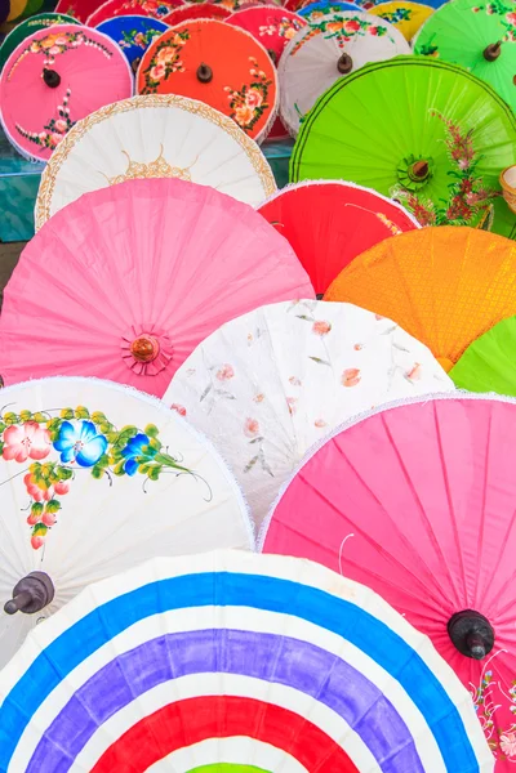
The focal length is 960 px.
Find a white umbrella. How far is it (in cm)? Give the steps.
Pixel: (294, 383)
Edges: (191, 421), (418, 342)
Size in pixels = sqrt((418 - 191)^2 + (421 - 342)^2) = 240 px
Physical size: about 66.0 cm
Depth = focal length * physical size / size in pixels = 960 * 66.0 / 240 = 264.0 cm
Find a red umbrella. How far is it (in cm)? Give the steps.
Pixel: (333, 224)
Edges: (268, 222), (417, 223)
Size in pixels = sqrt((417 - 268)^2 + (223 - 222)^2) = 149 px
Physical size: about 51.0 cm
Depth = focal length * physical size / size in pixels = 960 * 51.0 / 149 = 328.6 cm
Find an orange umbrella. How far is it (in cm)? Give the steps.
Pixel: (214, 72)
Edges: (150, 45), (276, 98)
Size in pixels = sqrt((276 - 150)^2 + (98 - 45)^2) = 137 px
Physical size: about 58.8 cm
Depth = focal length * physical size / size in pixels = 960 * 58.8 / 137 = 412.0 cm
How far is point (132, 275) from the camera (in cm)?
291.7
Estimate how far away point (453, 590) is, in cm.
218.2
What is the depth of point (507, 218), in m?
3.793
